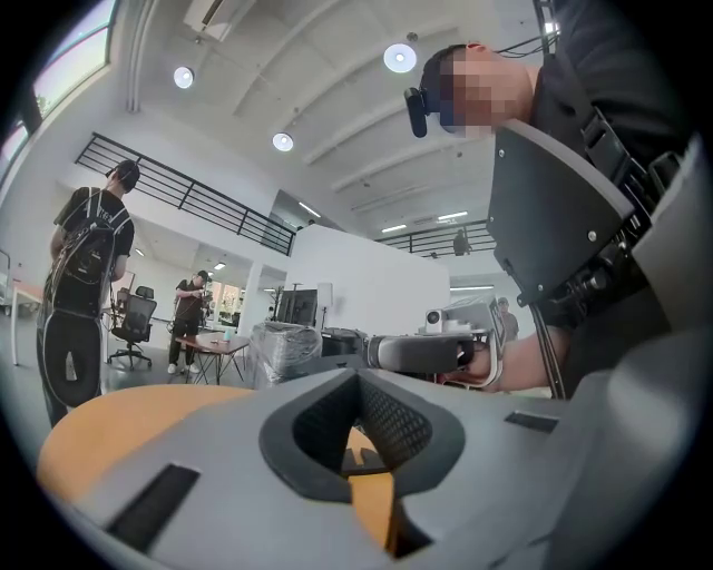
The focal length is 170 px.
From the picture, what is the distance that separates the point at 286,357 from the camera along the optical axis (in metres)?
1.779

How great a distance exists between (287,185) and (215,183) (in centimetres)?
308.6

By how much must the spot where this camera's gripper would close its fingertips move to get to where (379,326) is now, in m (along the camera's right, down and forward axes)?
(0.507, 0.948, 3.509)

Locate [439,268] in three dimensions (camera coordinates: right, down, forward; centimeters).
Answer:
(170.2, -26.2, 321.1)

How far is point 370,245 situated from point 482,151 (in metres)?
6.090

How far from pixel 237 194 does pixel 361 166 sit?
17.454 ft

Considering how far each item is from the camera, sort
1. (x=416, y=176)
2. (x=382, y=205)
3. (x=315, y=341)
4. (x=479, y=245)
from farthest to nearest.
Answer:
1. (x=382, y=205)
2. (x=416, y=176)
3. (x=479, y=245)
4. (x=315, y=341)

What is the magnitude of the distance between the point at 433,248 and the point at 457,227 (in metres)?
1.123

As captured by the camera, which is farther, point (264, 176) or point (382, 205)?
point (382, 205)

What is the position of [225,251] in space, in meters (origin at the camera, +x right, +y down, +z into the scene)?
(-4.407, -1.037, 4.793)

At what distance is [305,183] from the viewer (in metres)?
7.260

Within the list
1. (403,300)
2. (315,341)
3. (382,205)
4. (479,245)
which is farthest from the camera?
(382,205)

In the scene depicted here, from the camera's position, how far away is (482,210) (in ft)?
24.360

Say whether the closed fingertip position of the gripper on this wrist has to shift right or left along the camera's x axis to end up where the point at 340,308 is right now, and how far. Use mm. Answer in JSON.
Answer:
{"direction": "left", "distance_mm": 428}

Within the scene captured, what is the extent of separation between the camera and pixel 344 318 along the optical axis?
13.916ft

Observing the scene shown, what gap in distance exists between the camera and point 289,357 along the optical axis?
1801 mm

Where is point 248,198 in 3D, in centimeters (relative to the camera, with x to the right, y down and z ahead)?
(-410.7, -319.3, 541.8)

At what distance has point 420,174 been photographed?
653.8cm

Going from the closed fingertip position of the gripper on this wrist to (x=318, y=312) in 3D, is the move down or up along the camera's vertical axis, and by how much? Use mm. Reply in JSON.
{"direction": "down", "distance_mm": 745}

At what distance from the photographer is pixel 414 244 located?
6.208 meters

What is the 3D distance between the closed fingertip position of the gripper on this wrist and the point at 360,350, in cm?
290.2

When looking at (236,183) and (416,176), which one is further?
(416,176)

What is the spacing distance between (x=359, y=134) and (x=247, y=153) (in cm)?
449.4

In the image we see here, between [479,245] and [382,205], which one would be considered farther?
[382,205]

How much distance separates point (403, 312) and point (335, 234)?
339.5 cm

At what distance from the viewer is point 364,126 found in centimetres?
479.8

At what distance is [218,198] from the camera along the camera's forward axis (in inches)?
178.08
